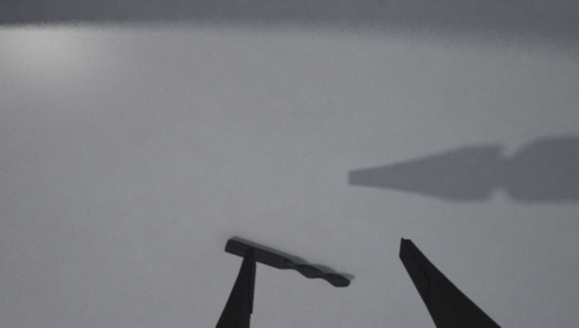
is the spot at [377, 284] closer than 610 millimeters to the camera
True or false?
=> True.
Give an estimate of the distance between the spot at [8, 233] and the spot at [413, 134]. (in millimeters) Number only.
=> 302
From where this photo was taken, how far away is the spot at [258, 242] in millimeters? Number only.
=> 242
Compute the depth of the spot at [224, 253] in camera coordinates. (in millimeters) Number only.
=> 245
